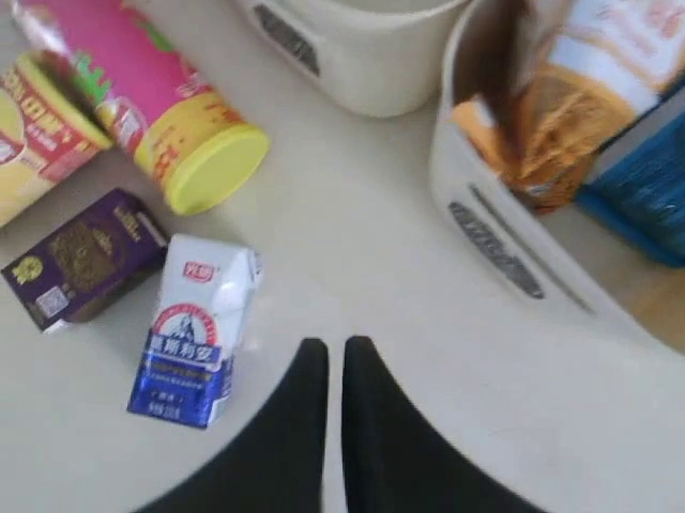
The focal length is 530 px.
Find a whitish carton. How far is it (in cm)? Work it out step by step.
Pixel: (194, 326)
Edges: (173, 422), (220, 242)
Size in the image = sqrt((220 - 173)**2 + (422 - 242)**2) = 186 px
Real size ~ 9.7 cm
Distance from the camera = focal length * real size / size in the image = 530 * 9.7 / 186 = 27.6 cm
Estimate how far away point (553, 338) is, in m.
0.320
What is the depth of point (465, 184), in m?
0.245
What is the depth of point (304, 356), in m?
0.104
